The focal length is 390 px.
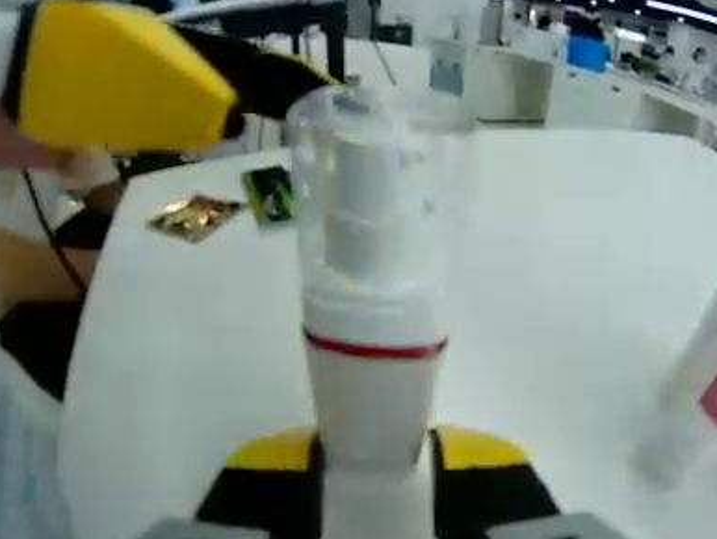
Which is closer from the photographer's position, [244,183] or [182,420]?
[182,420]

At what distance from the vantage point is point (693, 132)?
203.7 centimetres

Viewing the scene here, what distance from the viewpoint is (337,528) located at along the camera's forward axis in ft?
0.369

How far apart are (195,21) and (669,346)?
59.3 centimetres

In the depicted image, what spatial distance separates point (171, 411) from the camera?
0.149 meters

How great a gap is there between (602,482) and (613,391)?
0.171 feet

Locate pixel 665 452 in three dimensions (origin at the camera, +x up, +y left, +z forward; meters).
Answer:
(-0.084, -0.135, 0.119)

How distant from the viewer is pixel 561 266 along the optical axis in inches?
9.37

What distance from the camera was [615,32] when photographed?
3.744m

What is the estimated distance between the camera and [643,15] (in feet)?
10.869

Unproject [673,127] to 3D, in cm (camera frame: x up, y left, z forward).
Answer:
(101.1, -224.5, 197.3)

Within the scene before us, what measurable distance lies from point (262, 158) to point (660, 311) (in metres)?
0.387

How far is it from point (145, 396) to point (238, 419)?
0.159 feet

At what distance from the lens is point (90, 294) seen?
210 millimetres

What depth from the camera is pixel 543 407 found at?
0.150 metres

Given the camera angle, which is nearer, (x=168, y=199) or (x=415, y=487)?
(x=415, y=487)
